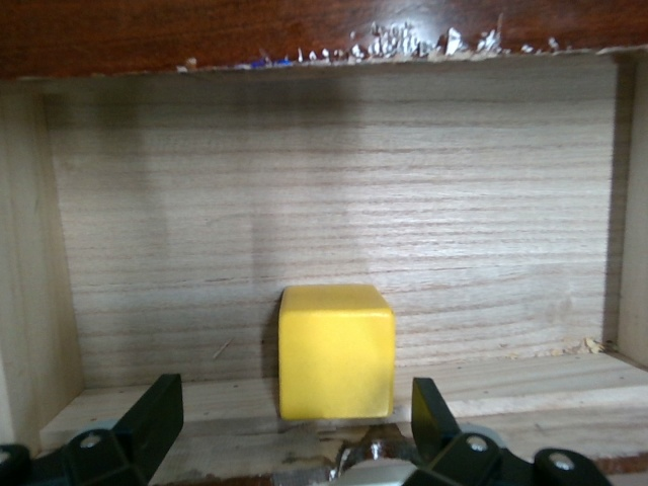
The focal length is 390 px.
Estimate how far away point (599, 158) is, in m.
0.217
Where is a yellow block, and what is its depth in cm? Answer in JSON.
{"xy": [336, 328], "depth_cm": 17.0}
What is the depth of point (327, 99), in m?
0.202
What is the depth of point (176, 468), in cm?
15.8
